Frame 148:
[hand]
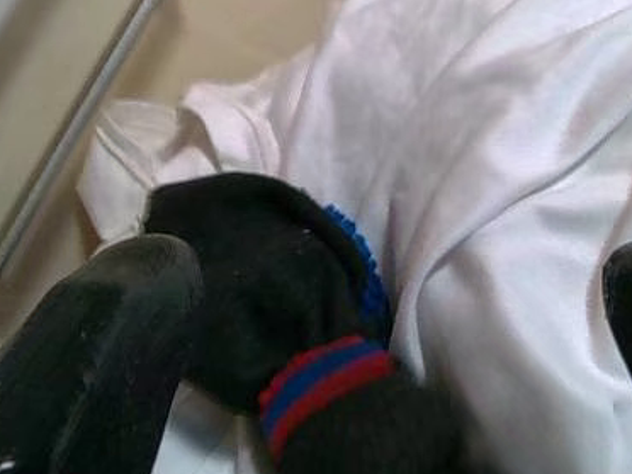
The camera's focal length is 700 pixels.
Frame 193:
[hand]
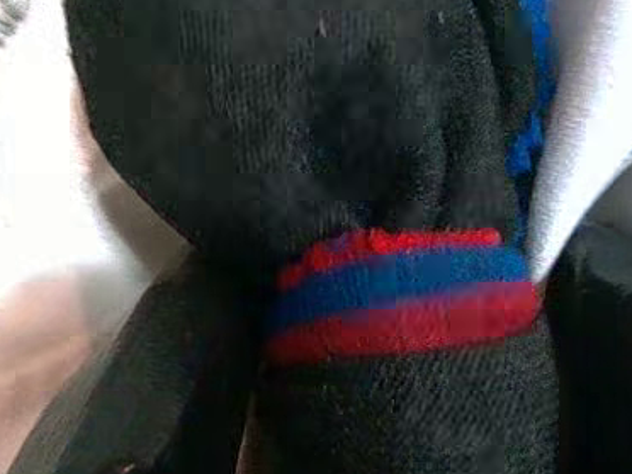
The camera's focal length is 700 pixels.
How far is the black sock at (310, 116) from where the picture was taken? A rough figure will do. around 72 mm
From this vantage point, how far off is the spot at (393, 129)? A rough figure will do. around 72 mm
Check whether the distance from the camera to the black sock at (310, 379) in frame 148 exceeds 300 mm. nope
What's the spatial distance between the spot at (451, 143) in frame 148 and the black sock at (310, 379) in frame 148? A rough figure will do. around 79 mm
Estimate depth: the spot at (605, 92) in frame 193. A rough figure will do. around 79 mm
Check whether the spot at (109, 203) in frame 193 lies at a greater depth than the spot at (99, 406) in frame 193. yep
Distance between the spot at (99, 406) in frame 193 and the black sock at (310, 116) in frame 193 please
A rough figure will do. around 35 mm
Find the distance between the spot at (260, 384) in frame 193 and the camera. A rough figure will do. around 86 mm
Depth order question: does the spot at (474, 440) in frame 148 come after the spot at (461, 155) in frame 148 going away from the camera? nope
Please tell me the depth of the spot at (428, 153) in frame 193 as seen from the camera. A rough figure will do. around 73 mm
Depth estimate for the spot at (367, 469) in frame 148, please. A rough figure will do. around 155 mm
